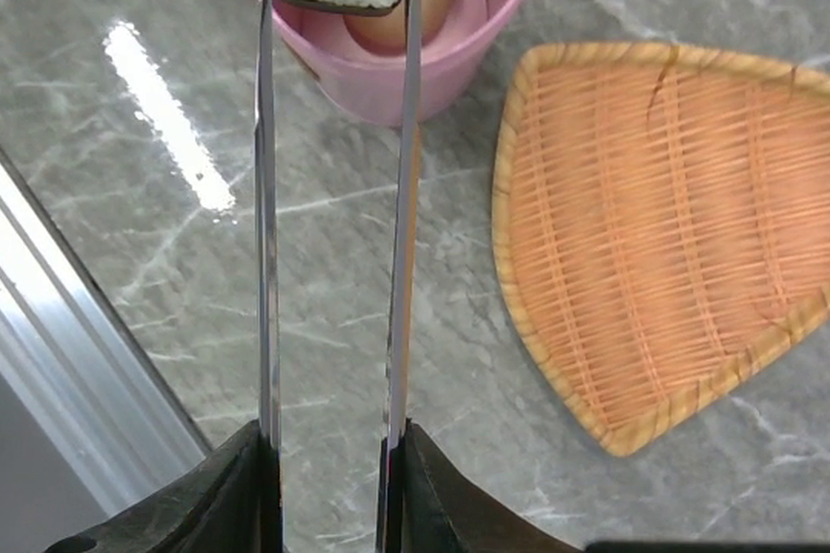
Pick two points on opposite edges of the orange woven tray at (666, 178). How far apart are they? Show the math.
Real span ≈ 20.9 cm
Edges: (664, 45), (664, 432)
Apparent span = 432 − 45 = 387 px
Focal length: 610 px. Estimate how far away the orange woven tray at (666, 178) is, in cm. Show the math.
Distance from the camera = focal length × real span / apparent span = 610 × 20.9 / 387 = 32.9 cm
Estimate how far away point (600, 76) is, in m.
0.311
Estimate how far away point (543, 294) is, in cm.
35.9
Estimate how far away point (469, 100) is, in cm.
34.9
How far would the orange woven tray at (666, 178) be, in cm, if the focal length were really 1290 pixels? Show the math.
Distance from the camera = focal length × real span / apparent span = 1290 × 20.9 / 387 = 69.7 cm
